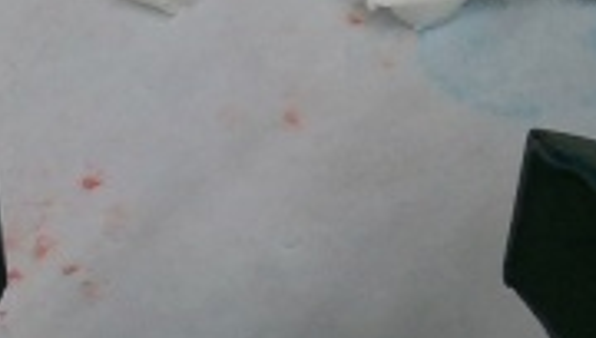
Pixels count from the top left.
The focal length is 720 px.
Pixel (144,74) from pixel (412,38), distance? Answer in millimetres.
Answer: 61 millimetres
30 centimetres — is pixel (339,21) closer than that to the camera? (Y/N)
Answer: Y
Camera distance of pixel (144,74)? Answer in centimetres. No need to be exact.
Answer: 17 centimetres
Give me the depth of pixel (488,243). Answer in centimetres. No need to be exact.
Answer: 13 centimetres
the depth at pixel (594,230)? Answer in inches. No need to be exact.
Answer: 4 inches
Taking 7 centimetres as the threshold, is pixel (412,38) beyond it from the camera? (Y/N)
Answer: Y
